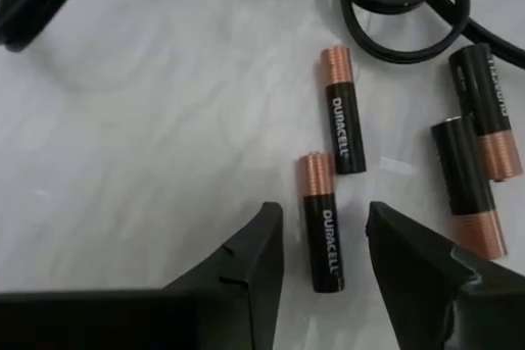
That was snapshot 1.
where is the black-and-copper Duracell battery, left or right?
right
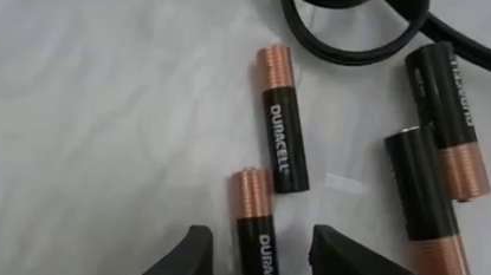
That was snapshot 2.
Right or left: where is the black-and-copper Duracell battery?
right
